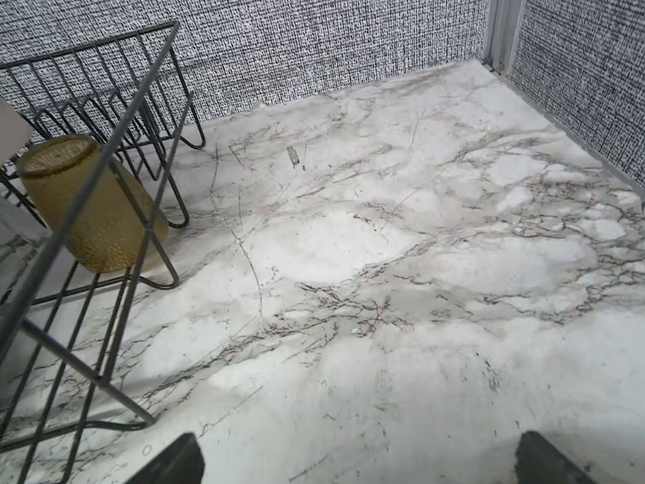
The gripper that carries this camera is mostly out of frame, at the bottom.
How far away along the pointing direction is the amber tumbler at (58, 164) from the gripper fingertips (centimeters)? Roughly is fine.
17 centimetres
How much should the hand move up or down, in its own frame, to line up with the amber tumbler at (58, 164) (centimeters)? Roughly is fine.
Up by 5 centimetres
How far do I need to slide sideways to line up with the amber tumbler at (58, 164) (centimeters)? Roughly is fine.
Left by 21 centimetres
